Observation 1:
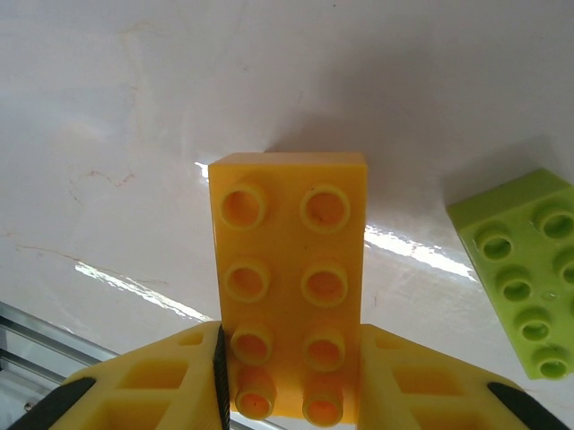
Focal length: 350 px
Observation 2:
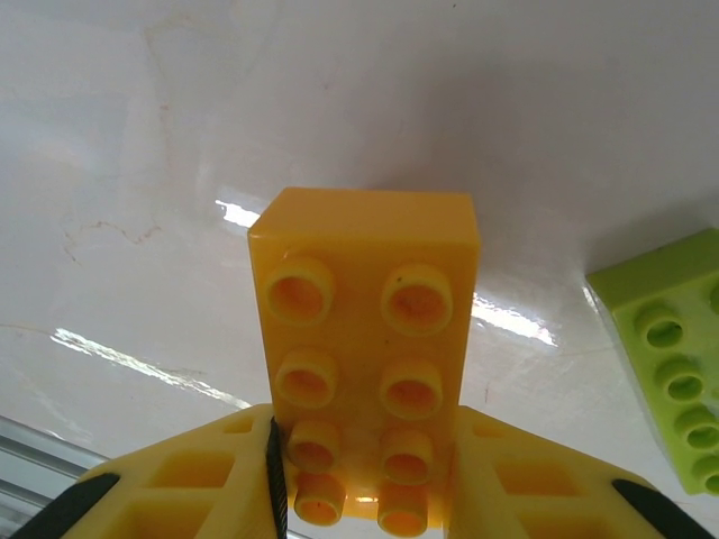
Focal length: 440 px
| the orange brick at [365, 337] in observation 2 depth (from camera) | 7 cm. |
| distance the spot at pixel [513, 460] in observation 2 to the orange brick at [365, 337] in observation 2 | 3 cm. |
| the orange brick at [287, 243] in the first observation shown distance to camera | 7 cm. |
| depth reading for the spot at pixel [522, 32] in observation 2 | 10 cm. |
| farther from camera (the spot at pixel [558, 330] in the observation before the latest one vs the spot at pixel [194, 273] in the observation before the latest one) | The spot at pixel [194, 273] in the observation before the latest one. |
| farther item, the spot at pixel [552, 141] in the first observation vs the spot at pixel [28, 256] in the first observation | The spot at pixel [28, 256] in the first observation. |
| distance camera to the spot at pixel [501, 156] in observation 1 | 11 cm. |
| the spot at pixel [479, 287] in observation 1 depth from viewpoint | 13 cm. |
